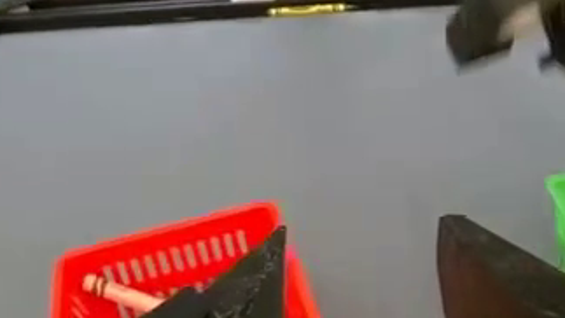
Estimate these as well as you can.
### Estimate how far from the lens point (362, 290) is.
Maybe 318 millimeters.

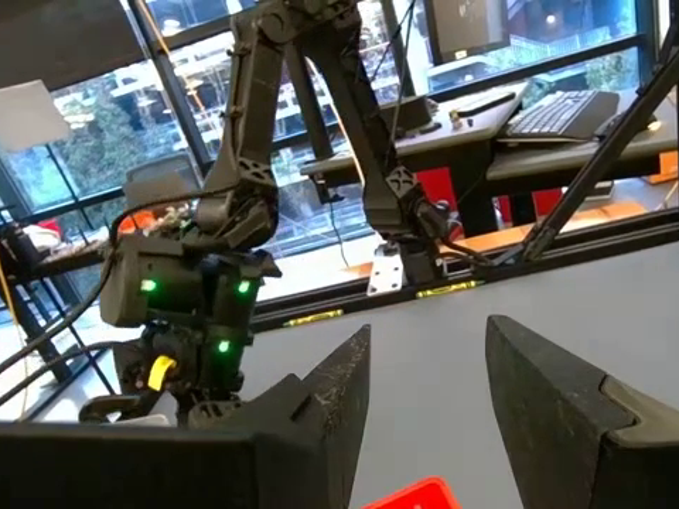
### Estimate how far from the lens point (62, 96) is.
Maybe 3321 millimeters.

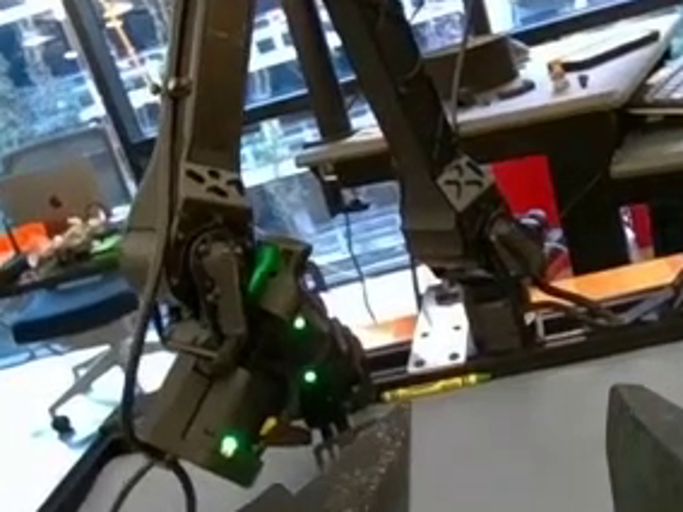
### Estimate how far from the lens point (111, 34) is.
Maybe 3386 millimeters.

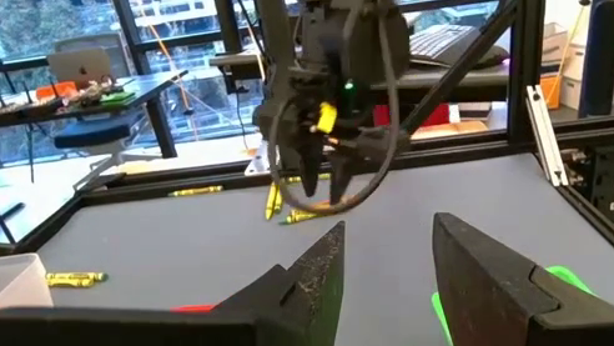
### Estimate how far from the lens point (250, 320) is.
Maybe 37 millimeters.

